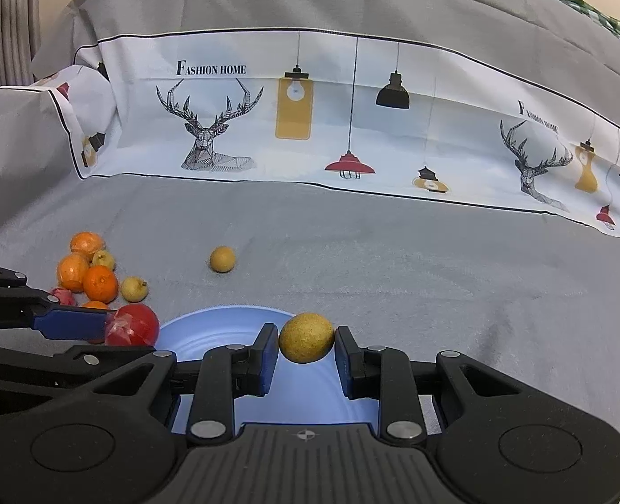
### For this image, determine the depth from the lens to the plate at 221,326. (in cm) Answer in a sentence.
It's about 27.2 cm away.

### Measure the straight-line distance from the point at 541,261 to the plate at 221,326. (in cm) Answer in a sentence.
My estimate is 43.5 cm.

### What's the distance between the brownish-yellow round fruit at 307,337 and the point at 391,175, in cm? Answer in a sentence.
My estimate is 44.5 cm.

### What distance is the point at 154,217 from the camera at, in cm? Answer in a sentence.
The point at 154,217 sits about 39.9 cm away.

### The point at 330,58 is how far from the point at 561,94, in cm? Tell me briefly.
Approximately 46.5 cm.

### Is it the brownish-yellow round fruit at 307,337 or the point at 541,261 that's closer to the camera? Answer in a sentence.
The brownish-yellow round fruit at 307,337 is closer to the camera.

